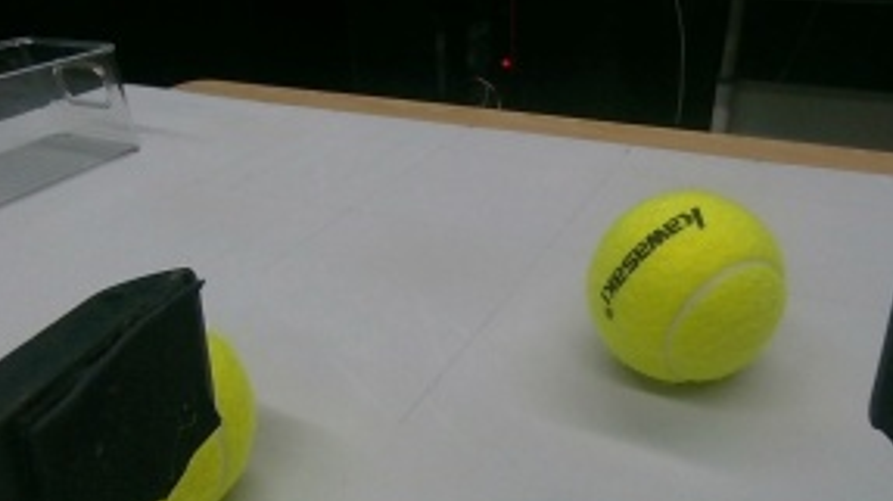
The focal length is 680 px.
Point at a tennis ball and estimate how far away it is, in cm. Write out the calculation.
Position in the image: (686, 275)
Endpoints: (589, 286), (785, 286)
Size in pixels = 785 - 589 = 196 px
True size ~ 6.2 cm
Depth = focal length * true size / size in pixels = 680 * 6.2 / 196 = 21.5 cm
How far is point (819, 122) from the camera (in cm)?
149.0
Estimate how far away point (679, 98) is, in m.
1.600
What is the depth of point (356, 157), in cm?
45.3
